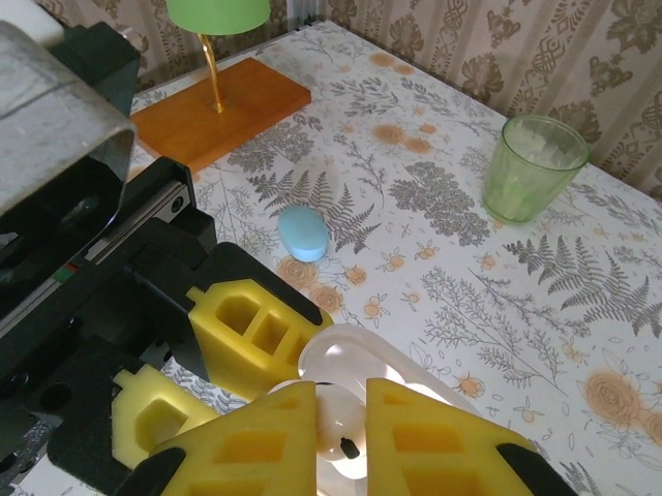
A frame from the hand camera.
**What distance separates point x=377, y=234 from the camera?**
0.423 metres.

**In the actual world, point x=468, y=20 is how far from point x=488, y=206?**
0.285 metres or so.

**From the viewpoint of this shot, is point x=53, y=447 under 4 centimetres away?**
No.

